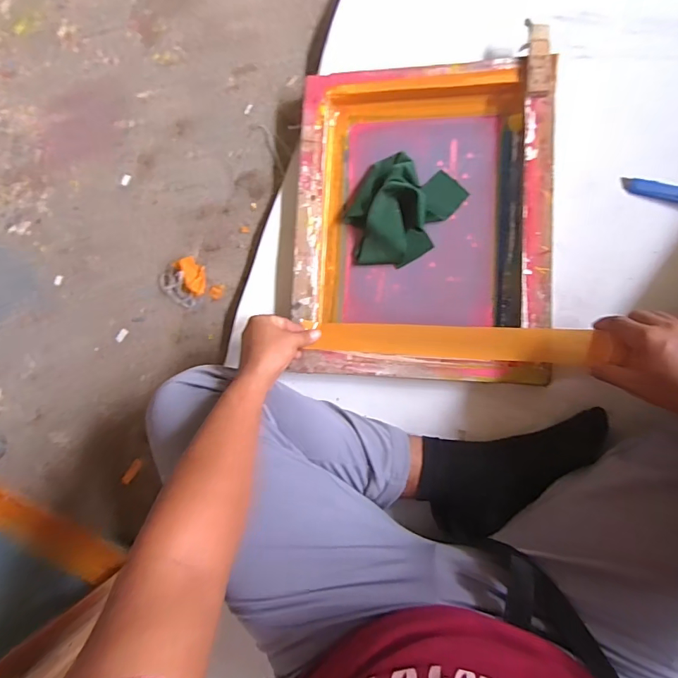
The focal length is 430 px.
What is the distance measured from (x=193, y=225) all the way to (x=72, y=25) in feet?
1.575

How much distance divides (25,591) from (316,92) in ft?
2.796

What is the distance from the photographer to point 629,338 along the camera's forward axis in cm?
49.7

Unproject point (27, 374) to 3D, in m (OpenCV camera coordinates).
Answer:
(-0.564, 0.064, 0.785)

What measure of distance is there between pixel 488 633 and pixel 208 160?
78.8 centimetres

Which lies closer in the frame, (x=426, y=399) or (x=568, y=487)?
(x=568, y=487)

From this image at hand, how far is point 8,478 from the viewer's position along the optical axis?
74.2cm

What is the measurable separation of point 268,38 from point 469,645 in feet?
3.015

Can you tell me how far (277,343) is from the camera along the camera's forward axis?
0.587 metres

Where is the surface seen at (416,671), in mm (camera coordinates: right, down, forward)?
(61, 261, 341)

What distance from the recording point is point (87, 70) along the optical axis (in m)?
0.812

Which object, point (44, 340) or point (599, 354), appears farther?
point (44, 340)

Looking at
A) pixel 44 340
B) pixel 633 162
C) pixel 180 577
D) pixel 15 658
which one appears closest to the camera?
pixel 180 577

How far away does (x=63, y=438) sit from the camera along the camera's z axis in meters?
0.739

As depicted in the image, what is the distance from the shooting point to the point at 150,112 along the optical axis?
0.796 m

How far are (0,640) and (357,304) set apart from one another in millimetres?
647

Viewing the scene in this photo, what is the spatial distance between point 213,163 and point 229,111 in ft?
0.315

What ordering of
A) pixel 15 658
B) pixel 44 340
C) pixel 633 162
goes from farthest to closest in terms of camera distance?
pixel 44 340
pixel 633 162
pixel 15 658

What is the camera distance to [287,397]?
59.9 centimetres

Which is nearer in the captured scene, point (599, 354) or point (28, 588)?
point (599, 354)

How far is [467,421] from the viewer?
64.2cm

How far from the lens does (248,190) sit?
2.446 ft

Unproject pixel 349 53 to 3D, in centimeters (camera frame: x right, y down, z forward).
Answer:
(1.8, -46.7, 71.2)
